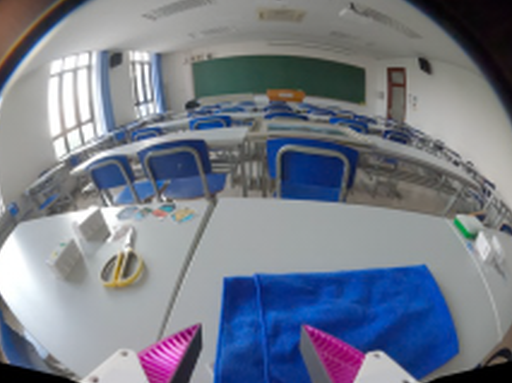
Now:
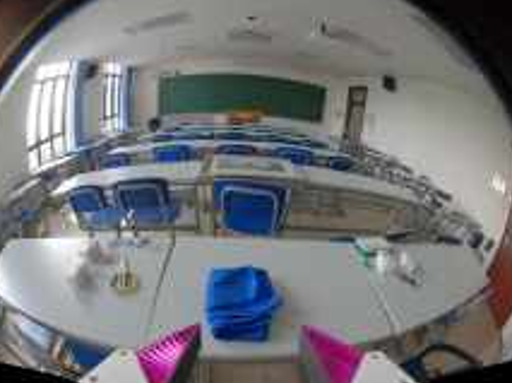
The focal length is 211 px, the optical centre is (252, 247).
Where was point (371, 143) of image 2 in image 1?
[416, 124]
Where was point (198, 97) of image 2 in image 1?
[235, 78]
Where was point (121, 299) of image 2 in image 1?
[114, 299]
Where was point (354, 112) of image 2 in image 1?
[395, 93]
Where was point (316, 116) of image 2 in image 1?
[358, 97]
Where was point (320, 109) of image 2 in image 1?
[362, 90]
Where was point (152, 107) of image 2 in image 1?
[188, 91]
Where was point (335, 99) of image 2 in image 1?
[375, 80]
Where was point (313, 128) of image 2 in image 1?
[357, 109]
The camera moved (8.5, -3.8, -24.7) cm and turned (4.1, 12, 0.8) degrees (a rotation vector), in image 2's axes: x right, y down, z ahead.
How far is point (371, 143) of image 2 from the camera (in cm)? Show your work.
In image 1: (416, 124)
Lens distortion: too large to triangulate
Depth ~ 463.6 cm
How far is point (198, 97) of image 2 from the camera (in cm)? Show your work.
In image 1: (235, 78)
Lens distortion: too large to triangulate
Depth ~ 512.5 cm
